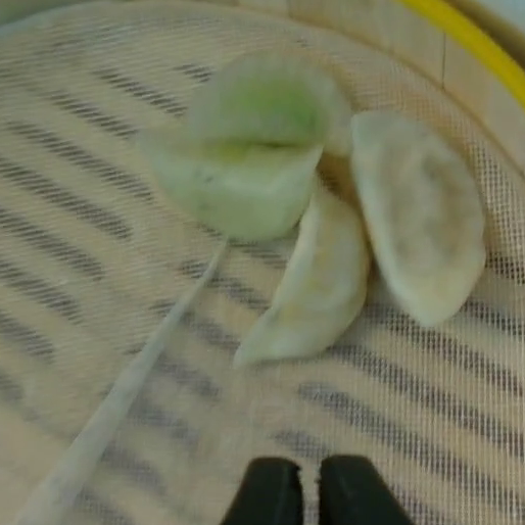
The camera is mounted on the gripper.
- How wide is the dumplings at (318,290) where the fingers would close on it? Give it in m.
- Looks like 0.02 m.
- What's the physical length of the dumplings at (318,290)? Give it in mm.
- I'd guess 46 mm.
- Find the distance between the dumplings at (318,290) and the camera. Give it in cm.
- Its depth is about 25 cm.
